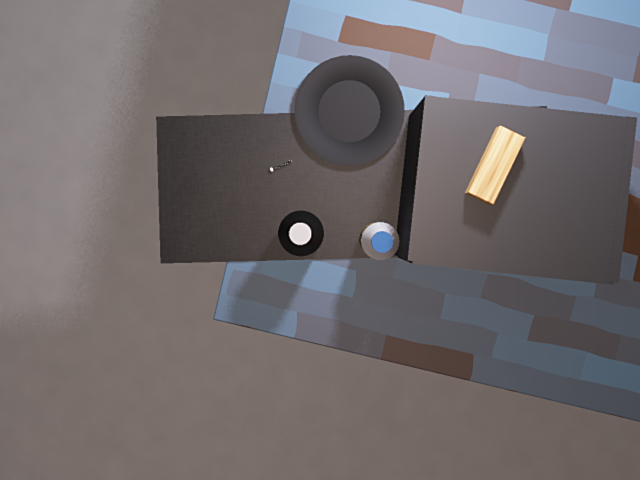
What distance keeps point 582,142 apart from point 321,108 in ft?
1.38

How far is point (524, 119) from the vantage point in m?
1.29

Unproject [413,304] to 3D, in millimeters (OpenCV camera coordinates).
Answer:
(145, 100, 1538)

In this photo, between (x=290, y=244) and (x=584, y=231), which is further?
(x=290, y=244)

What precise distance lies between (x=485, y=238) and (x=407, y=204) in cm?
14.0

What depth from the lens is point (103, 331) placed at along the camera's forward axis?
2.47 meters

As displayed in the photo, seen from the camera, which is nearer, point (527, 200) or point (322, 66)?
point (527, 200)

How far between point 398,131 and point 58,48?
4.125 ft

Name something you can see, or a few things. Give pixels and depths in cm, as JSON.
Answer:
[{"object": "plate", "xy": [349, 110], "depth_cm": 152.6}]

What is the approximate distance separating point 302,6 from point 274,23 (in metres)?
0.95

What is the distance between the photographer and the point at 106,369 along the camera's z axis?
2474 mm

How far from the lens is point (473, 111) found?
1292mm

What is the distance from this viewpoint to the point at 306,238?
1.36 metres

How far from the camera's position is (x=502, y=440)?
2.48m

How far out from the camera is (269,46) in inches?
96.90

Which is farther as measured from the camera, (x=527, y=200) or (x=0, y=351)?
(x=0, y=351)

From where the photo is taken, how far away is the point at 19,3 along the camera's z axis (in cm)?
246.0

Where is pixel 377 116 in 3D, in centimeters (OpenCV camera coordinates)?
(8.9, -19.0, 152.6)
